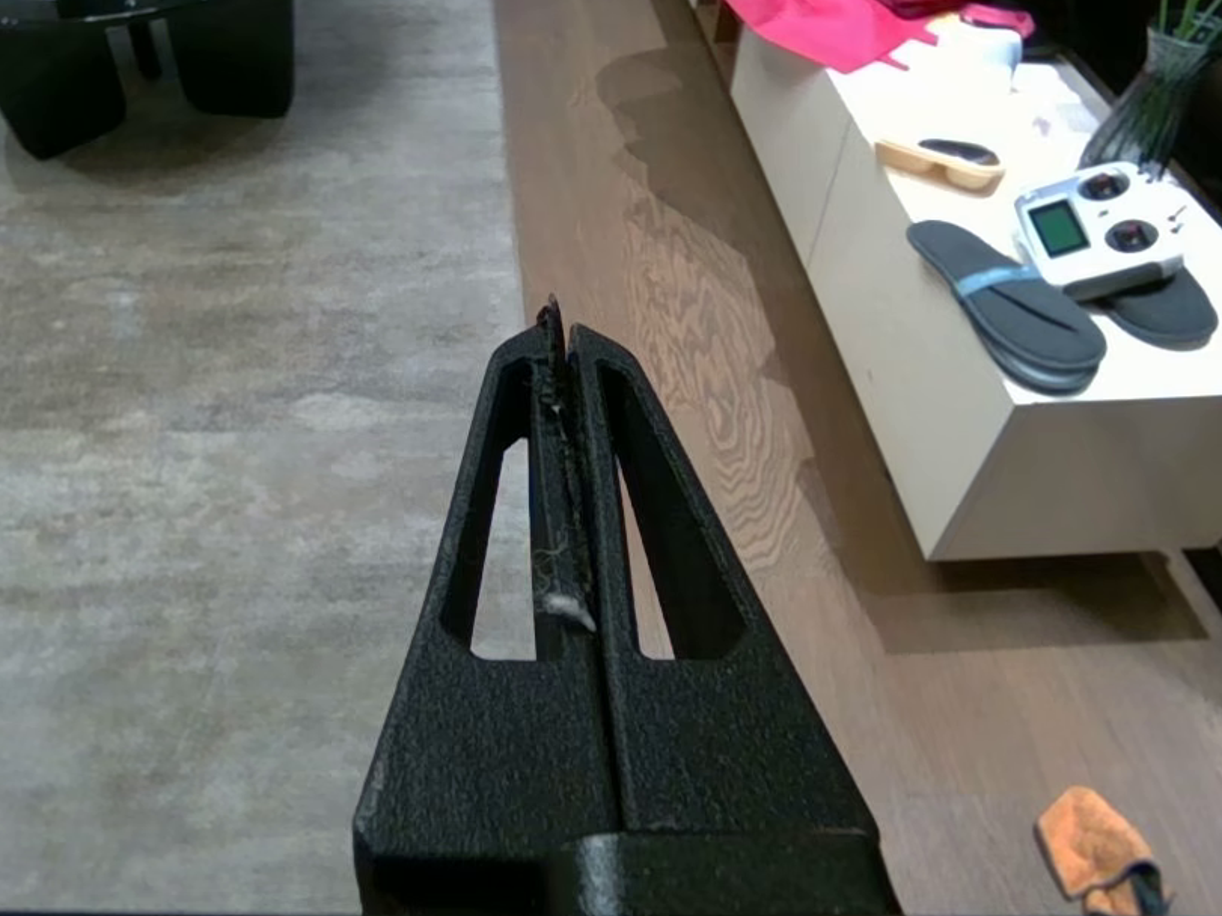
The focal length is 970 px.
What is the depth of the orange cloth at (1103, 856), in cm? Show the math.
Physical span ≈ 10.3 cm
Opposite edges: (1056, 879), (1144, 837)
Span in the image = sqrt((1144 - 1056)^2 + (879 - 837)^2) = 98 px
Distance from the camera = focal length * physical span / span in the image = 970 * 10.3 / 98 = 101.9 cm
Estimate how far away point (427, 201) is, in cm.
193.6
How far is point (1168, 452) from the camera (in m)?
1.078
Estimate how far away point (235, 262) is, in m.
1.812
